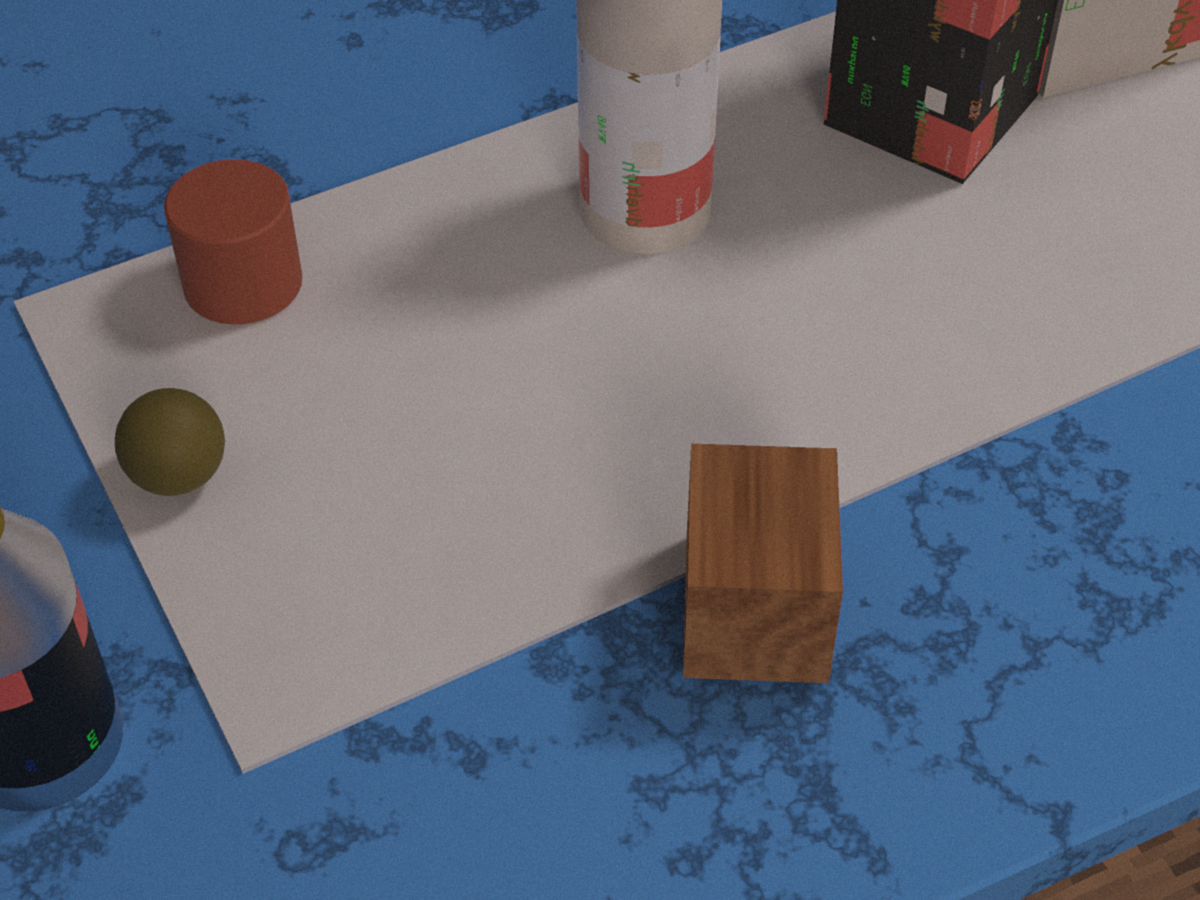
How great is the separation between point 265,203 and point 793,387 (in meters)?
0.22

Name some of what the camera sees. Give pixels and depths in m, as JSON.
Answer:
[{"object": "block", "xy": [762, 563], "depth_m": 0.639}, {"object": "ball", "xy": [169, 441], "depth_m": 0.698}]

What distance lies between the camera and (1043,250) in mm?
810

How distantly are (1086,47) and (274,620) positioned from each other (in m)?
0.44

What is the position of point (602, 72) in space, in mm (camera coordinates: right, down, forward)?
(1, -144, 745)

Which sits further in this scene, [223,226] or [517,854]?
[223,226]

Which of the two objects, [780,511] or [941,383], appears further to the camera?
[941,383]

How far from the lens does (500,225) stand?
820 mm

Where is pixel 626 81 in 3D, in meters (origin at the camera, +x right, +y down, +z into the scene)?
(0.010, -0.140, 0.742)

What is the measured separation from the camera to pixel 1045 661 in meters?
0.68

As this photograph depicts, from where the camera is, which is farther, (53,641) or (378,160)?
(378,160)

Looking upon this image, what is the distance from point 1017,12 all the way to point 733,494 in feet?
0.87

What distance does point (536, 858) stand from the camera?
632 mm

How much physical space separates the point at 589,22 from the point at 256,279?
0.17m

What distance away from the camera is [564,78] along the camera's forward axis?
2.910ft

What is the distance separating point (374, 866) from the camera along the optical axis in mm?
630

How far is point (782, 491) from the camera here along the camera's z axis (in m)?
0.66

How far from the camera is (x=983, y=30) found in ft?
2.54
